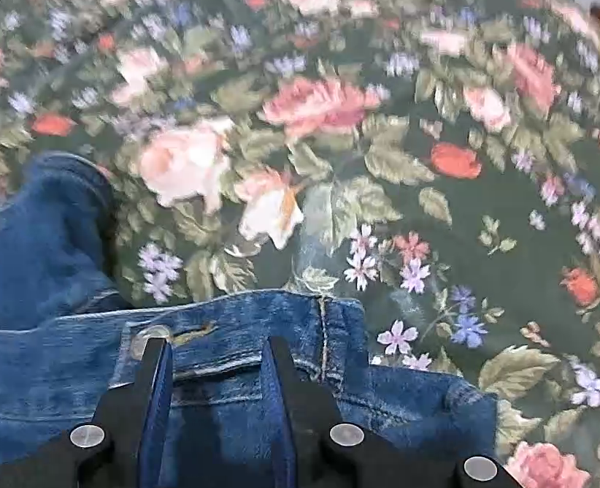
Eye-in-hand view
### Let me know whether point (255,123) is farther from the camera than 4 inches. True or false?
True.

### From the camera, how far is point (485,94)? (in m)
Approximately 0.26 metres.

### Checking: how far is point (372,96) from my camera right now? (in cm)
I'd estimate 24 centimetres.

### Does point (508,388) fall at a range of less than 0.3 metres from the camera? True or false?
True.

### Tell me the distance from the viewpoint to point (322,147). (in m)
It's about 0.21 metres away.

